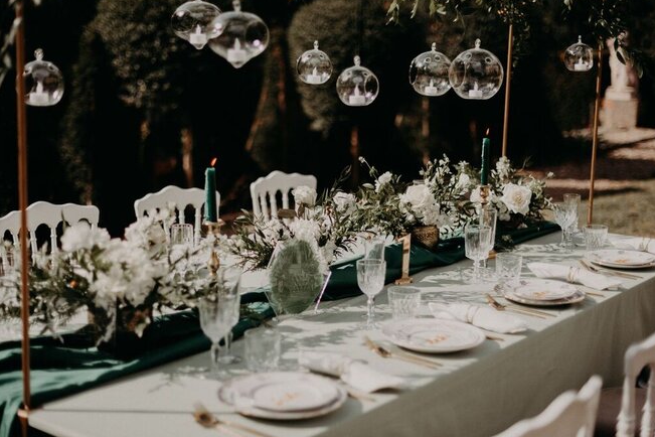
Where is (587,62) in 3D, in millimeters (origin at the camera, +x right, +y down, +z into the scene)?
(1318, -790, 4187)

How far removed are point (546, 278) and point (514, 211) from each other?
0.61 m

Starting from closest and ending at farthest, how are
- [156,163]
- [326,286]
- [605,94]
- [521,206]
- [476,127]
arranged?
[326,286] < [521,206] < [156,163] < [476,127] < [605,94]

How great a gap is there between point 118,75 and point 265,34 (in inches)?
165

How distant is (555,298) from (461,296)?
1.02ft

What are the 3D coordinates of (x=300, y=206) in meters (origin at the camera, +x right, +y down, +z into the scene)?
(-0.10, -0.04, 3.00)

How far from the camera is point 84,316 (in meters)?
2.53

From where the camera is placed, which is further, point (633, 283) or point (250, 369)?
point (633, 283)

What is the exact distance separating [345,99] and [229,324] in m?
1.49

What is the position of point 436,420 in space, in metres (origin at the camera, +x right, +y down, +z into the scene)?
(0.27, 0.51, 2.09)

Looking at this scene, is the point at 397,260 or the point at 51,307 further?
the point at 397,260

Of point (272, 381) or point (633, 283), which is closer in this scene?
point (272, 381)

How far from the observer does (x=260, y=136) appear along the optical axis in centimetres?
756

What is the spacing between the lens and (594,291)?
285cm

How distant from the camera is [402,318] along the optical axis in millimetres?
2400

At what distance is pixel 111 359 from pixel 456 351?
0.92m

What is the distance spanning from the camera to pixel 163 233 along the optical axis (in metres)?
2.26

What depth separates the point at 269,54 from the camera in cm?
752

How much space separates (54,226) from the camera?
3.48 metres

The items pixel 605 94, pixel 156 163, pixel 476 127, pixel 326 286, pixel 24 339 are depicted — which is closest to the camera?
pixel 24 339

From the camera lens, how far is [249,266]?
3.01 metres

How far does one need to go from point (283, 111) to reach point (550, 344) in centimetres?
548

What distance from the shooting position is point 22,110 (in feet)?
5.89
